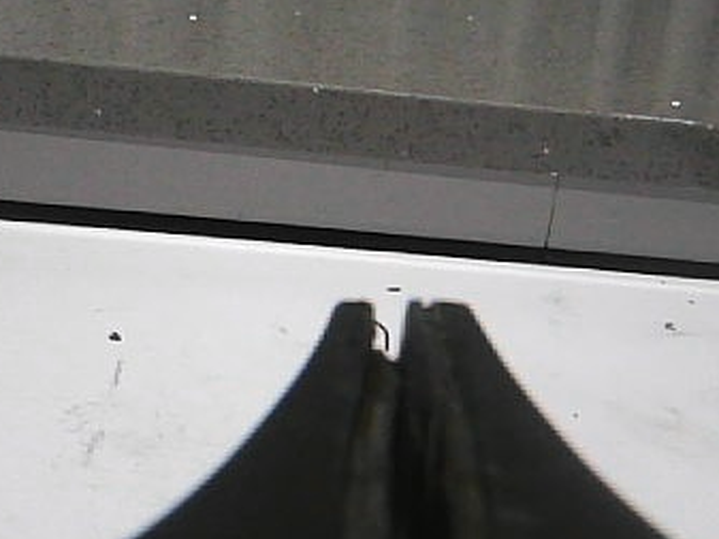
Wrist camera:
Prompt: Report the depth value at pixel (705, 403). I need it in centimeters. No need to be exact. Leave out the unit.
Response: 49

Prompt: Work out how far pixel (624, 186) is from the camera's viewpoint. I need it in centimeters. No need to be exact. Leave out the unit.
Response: 59

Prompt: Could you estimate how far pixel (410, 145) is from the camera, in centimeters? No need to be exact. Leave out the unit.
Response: 57

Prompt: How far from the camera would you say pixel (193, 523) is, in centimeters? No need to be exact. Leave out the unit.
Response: 8

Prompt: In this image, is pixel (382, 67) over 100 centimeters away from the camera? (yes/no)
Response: No

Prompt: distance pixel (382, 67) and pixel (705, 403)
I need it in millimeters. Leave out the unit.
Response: 255

